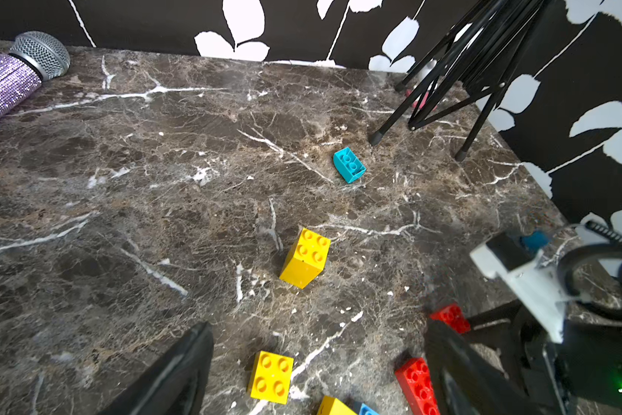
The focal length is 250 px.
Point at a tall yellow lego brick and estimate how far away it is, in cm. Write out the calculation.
Pixel: (270, 381)
Opposite edges: (252, 373), (290, 381)
Apparent size = sqrt((290 - 252)^2 + (381 - 373)^2) = 39 px
Actual size ≈ 3.4 cm
Depth = focal length * actual size / apparent size = 250 * 3.4 / 39 = 21.8 cm
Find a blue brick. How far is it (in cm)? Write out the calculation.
Pixel: (347, 163)
Opposite edges: (338, 151), (358, 178)
Apparent size = sqrt((358 - 338)^2 + (178 - 151)^2) = 34 px
Actual size ≈ 5.5 cm
Depth = focal length * actual size / apparent size = 250 * 5.5 / 34 = 40.4 cm
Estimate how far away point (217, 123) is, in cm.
39.0
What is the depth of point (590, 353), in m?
0.20
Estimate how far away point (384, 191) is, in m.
0.43
